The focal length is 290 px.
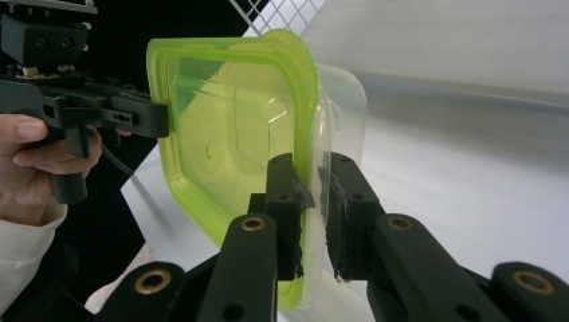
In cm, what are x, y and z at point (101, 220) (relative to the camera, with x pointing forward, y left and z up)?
(114.7, 72.3, -23.8)

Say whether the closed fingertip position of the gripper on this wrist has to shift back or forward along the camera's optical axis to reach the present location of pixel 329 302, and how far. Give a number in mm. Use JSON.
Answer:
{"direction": "forward", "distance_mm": 100}

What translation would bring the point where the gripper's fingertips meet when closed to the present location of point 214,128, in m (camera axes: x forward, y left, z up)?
(0.079, 0.055, 0.028)

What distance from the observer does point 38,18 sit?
202 mm

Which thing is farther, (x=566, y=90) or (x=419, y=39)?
(x=419, y=39)

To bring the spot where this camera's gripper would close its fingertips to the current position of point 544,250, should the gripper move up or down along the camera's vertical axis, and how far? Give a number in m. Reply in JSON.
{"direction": "down", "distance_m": 0.043}

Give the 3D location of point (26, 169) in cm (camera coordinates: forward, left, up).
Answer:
(23.9, 21.3, -0.7)

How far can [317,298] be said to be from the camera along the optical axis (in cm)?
21.8

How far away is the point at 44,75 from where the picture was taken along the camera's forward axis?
8.45 inches

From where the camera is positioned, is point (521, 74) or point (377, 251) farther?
point (521, 74)

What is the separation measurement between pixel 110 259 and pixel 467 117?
1.42 meters

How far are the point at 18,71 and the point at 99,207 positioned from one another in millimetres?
1080

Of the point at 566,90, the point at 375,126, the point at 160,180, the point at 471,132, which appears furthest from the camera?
the point at 160,180

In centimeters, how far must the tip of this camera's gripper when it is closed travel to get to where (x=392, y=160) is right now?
15.2

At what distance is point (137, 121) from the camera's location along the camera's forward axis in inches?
8.60

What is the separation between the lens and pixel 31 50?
20.2 cm

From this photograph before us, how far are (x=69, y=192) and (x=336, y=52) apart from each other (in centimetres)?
30.2

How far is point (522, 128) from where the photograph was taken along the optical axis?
0.20m

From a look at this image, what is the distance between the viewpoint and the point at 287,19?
1.517 ft

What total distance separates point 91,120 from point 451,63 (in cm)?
28.4

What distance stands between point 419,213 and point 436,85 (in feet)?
0.36

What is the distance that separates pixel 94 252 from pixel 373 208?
4.651 ft

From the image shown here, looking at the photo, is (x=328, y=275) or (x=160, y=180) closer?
(x=328, y=275)

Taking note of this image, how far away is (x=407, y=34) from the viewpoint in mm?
283

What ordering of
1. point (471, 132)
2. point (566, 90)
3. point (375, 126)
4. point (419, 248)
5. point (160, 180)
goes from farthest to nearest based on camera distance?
1. point (160, 180)
2. point (375, 126)
3. point (471, 132)
4. point (566, 90)
5. point (419, 248)

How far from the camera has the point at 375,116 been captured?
10.78 inches

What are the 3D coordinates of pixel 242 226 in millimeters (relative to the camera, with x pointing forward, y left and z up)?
(68, 10, -15)
